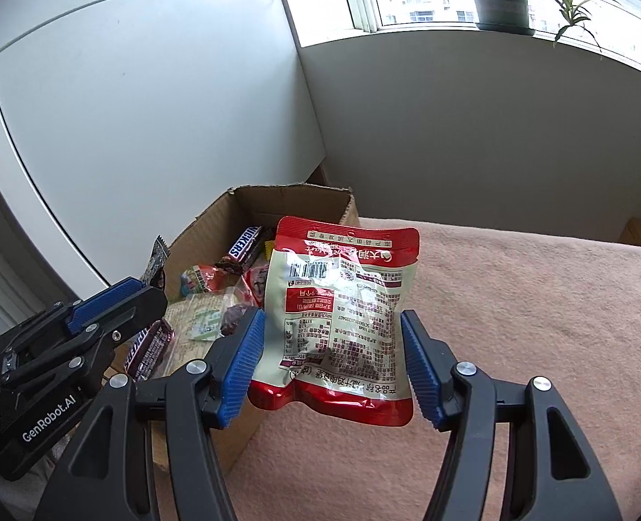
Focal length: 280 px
Q1. What's the distance from my viewpoint to the spot at pixel (220, 154) in millimetres? Leave out the unit.
A1. 410

Q2. What's the distance from my viewpoint to the box at (219, 225) in millimetres? Leave out the unit.
A2. 302

Q3. What's the distance from my viewpoint to the pink cloth at (528, 318) in millimetres? Leave out the unit.
A3. 169

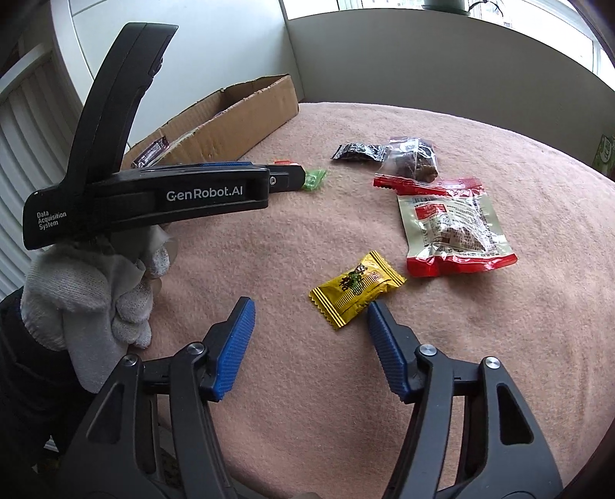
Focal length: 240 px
Q4. What's the distance from my viewpoint to the yellow candy at (355, 288) in millimetres? Leave out the unit.
A4. 121

Q5. What's the distance from my viewpoint to the spot at pixel (456, 319) in millimetres? Leave out the unit.
A5. 103

Q6. What's the distance from my viewpoint to the spot at pixel (196, 196) in millimetres? Leave out the unit.
A6. 83

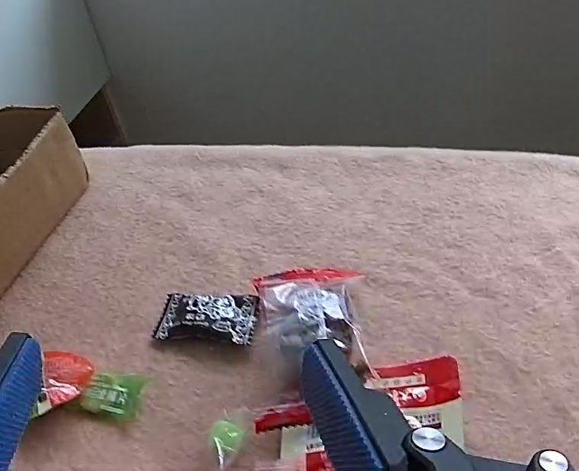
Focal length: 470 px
Q7. What's the distance from my viewpoint to the red-and-green sweet at (93, 394) in millimetres? Leave out the unit.
A7. 195

Q8. What's the distance from my viewpoint to the loose snack packets at (294, 338) in millimetres? Leave out the unit.
A8. 186

Q9. What's the distance from my viewpoint to the spot at pixel (355, 298) in millimetres? Leave out the unit.
A9. 230

